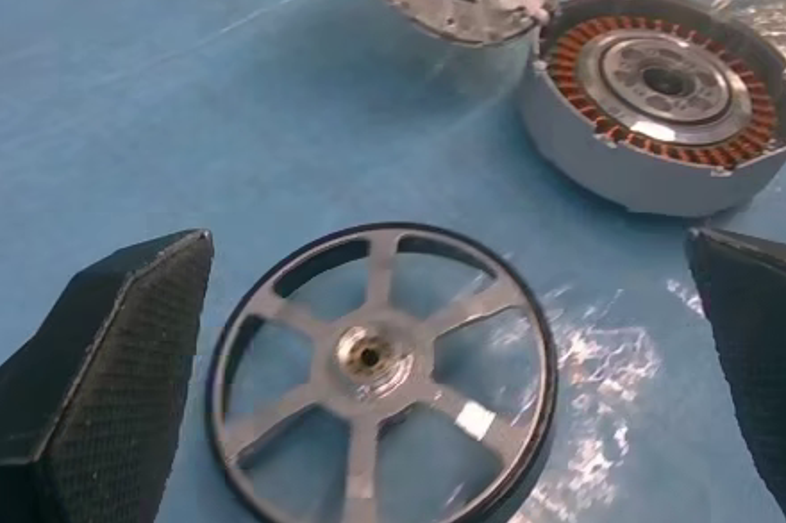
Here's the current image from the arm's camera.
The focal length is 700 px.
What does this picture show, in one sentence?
It shows a gripper's view of a spoked metal-looking wheel and an open motor-like part with copper-coloured coils on a blue surface.
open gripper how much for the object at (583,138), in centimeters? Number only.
8.7
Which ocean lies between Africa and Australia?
The Indian Ocean lies between Africa and Australia.
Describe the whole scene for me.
A grey six-spoked wheel-like part with a dark rim lies on a shiny blue surface, between two black textured gripper fingers. At the upper right is a round grey housing holding a ring of copper-coloured coils around a shiny metal centre. Part of another metal piece shows at the top edge.
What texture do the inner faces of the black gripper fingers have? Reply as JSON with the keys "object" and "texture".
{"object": "black gripper fingers", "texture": "fine grid of small bumps or ridges"}
